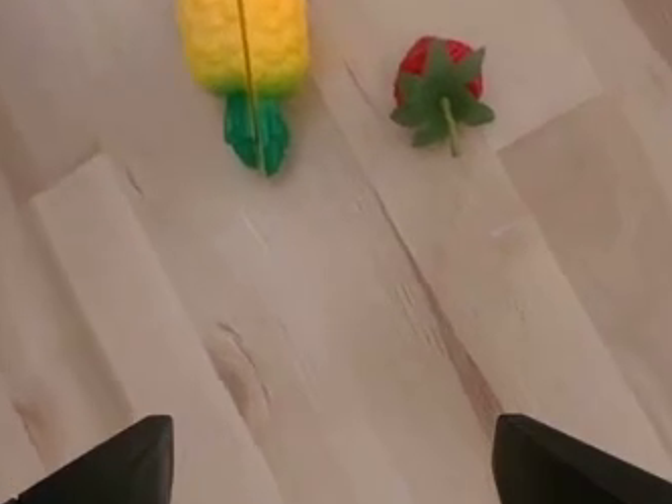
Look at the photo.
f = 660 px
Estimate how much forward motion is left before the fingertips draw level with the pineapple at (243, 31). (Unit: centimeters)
15.5 centimeters.
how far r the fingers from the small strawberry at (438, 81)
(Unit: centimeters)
16.5 centimeters.
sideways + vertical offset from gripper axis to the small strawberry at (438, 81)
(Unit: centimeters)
4.3 centimeters right and 5.6 centimeters up.
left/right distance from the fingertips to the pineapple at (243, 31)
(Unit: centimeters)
2.5 centimeters left.
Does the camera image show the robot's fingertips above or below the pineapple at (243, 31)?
Below.
